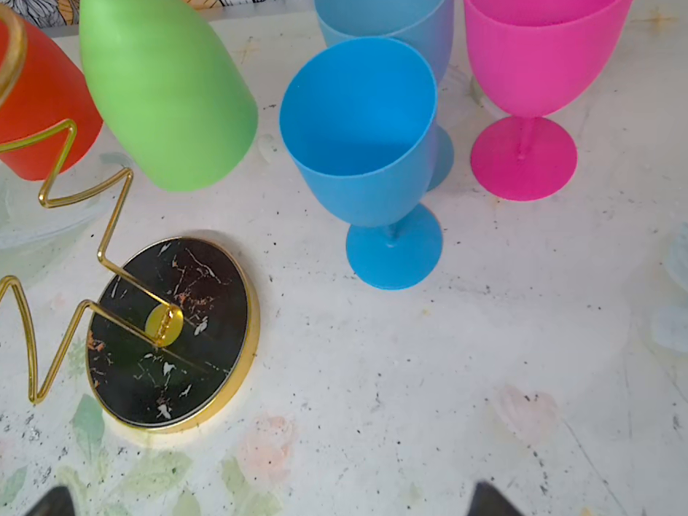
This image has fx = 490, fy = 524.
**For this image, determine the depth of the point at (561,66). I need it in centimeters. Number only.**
27.3

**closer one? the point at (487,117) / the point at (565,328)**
point at (565,328)

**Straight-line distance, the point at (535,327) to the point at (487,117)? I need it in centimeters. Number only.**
17.1

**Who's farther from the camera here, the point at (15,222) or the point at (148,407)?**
point at (15,222)

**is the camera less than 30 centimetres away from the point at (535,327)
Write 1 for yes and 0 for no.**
0

